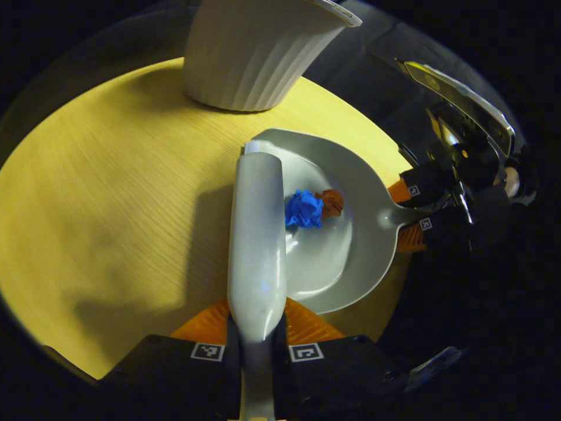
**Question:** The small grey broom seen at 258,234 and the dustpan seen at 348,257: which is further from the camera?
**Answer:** the dustpan

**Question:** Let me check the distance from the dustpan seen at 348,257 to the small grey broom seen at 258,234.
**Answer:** 13.4 cm

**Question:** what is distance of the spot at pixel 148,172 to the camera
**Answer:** 15.6 cm

